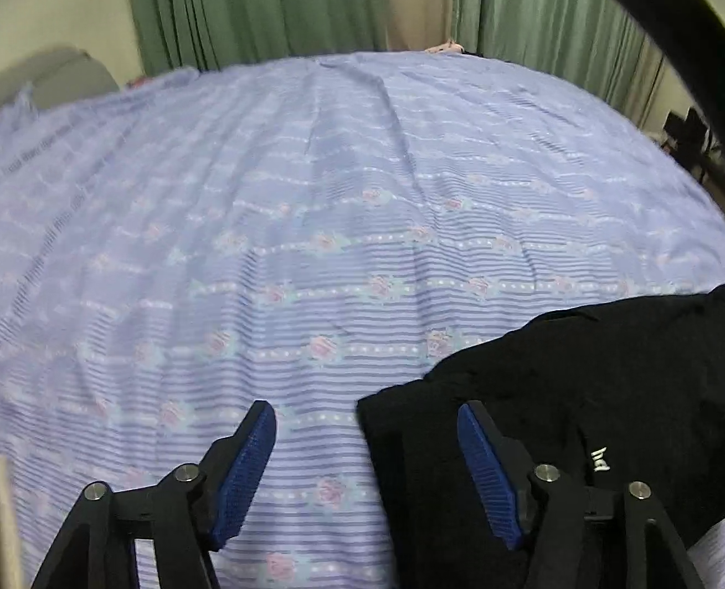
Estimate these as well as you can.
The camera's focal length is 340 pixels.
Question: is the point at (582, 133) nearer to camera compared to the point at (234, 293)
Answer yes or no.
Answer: no

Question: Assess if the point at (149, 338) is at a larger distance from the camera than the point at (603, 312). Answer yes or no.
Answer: yes

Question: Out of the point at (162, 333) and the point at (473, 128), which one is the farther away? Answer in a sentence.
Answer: Comparing the point at (162, 333) with the point at (473, 128), the object at greater depth is the point at (473, 128).

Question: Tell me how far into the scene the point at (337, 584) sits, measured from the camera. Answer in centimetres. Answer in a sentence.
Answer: The z-distance from the camera to the point at (337, 584) is 13.8 cm.

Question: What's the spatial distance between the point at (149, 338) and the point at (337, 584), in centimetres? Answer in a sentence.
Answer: Measured point to point, the point at (149, 338) and the point at (337, 584) are 22.5 cm apart.

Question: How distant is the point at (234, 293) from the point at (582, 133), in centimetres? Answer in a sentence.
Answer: Between the point at (582, 133) and the point at (234, 293), the distance is 69.5 cm.

